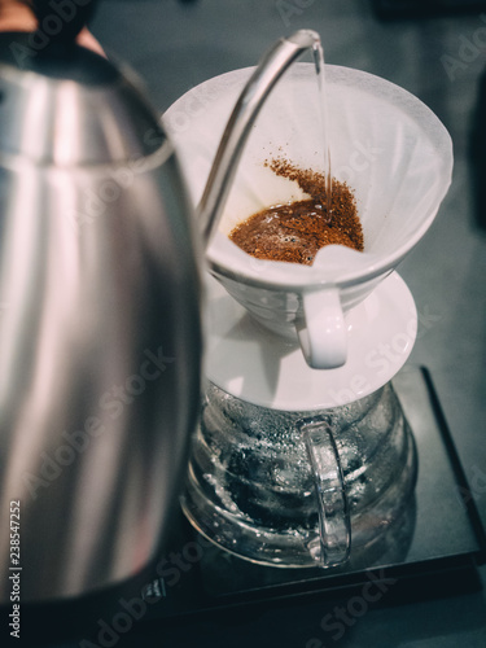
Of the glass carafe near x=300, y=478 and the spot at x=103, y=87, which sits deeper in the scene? Given the glass carafe near x=300, y=478 and the spot at x=103, y=87, the farther one from the lens is the glass carafe near x=300, y=478.
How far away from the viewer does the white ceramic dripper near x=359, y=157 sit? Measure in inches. The camera sees the white ceramic dripper near x=359, y=157 at a depth of 19.4 in.
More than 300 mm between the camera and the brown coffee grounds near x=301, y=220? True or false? True.
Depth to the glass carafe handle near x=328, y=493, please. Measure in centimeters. From the lens, the glass carafe handle near x=328, y=493 is about 46.8 cm away.
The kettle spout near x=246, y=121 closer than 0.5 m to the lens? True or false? True.
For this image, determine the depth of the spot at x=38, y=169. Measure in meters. The camera sees the spot at x=38, y=169 at a depth of 0.308 m.
